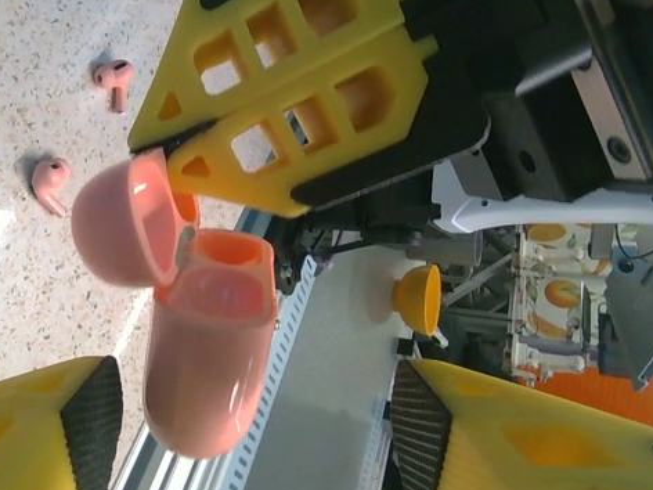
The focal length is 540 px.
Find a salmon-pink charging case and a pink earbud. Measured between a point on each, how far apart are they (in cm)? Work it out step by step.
Salmon-pink charging case: pixel (213, 319), depth ≈ 8.5 cm
Pink earbud: pixel (50, 175), depth ≈ 27.2 cm
Difference across the image ≈ 9.9 cm
Depth difference = 27.2 - 8.5 = 18.7 cm
Straight-line distance = sqrt(difference across the image^2 + depth difference^2) = sqrt(9.9^2 + 18.7^2) = 21.2 cm
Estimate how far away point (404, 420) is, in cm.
8.6
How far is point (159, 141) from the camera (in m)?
0.114
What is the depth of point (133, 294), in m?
0.345
